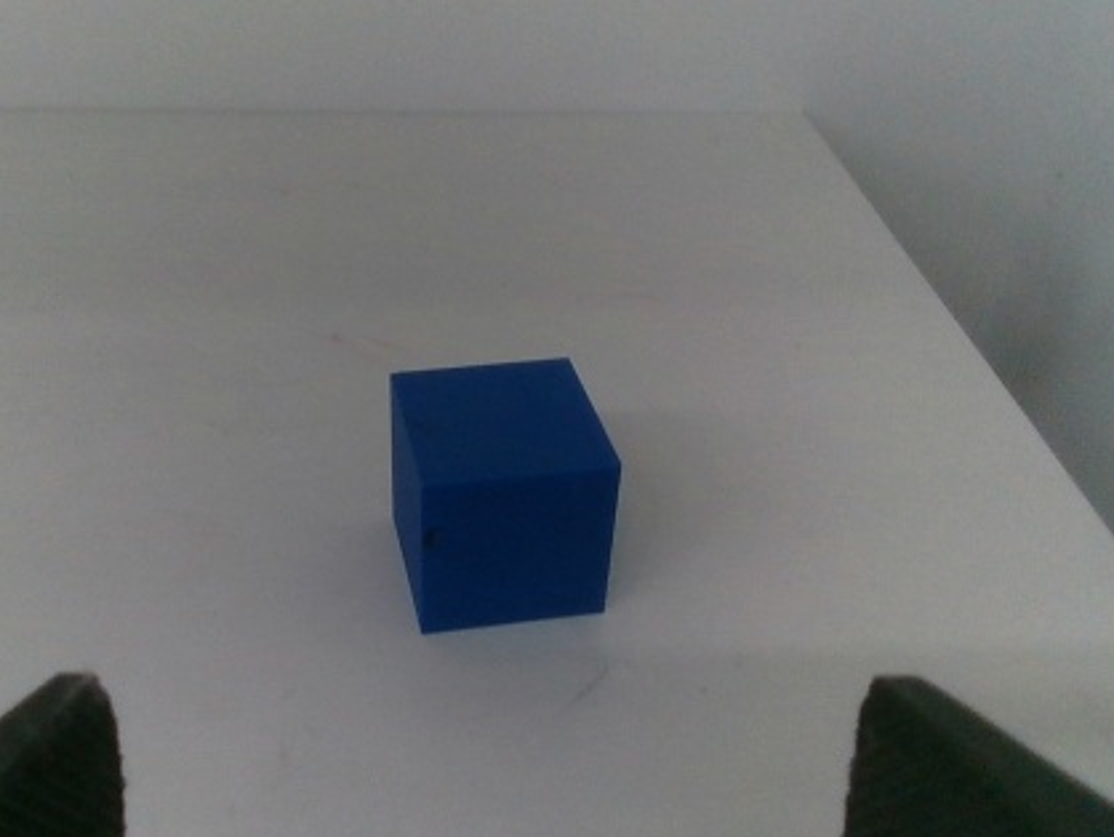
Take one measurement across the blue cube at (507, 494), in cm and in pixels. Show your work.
Real size ≈ 6.8 cm
Opposite edges: (496, 366), (518, 621)
Apparent size = √((518 - 496)² + (621 - 366)²) = 256 px
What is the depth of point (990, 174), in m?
0.64
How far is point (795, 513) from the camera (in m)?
0.35
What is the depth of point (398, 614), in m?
0.32
